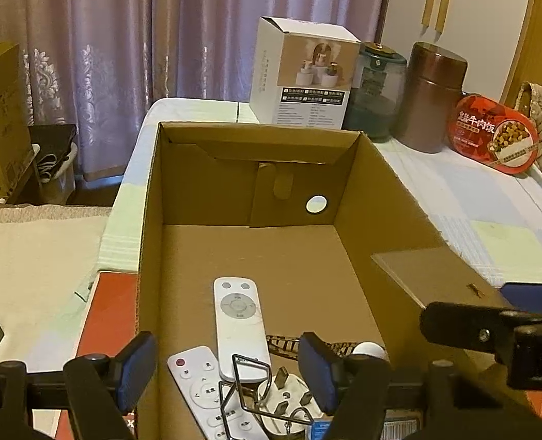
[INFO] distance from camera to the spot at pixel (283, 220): 45.0 cm.
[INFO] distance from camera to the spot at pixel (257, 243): 42.7 cm.
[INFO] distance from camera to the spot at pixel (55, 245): 73.6 cm.
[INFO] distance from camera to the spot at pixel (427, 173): 63.2 cm.
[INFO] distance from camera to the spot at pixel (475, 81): 85.7 cm.
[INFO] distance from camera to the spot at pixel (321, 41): 54.2 cm.
